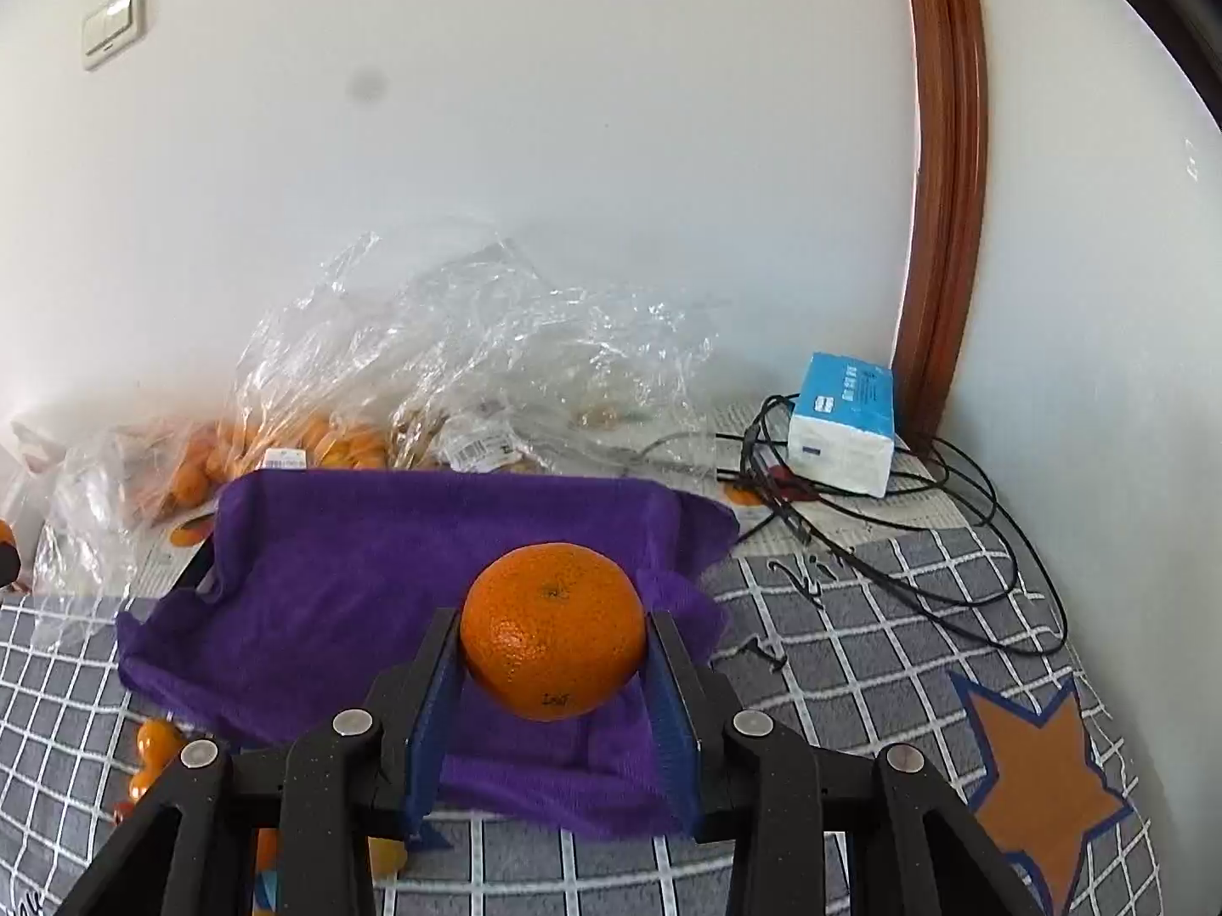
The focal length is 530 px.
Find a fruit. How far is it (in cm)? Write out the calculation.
Pixel: (553, 619)
Edges: (476, 680), (627, 579)
Apparent span = √((627 − 476)² + (680 − 579)²) = 182 px
Physical span ≈ 3.8 cm
Distance = focal length × physical span ÷ apparent span = 530 × 3.8 ÷ 182 = 11.1 cm
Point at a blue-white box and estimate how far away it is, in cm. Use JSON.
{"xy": [841, 427], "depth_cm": 35.3}
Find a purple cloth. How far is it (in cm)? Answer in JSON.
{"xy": [336, 569], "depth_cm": 34.5}
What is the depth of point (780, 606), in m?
0.294
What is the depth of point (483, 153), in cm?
36.7
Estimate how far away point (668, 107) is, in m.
0.346
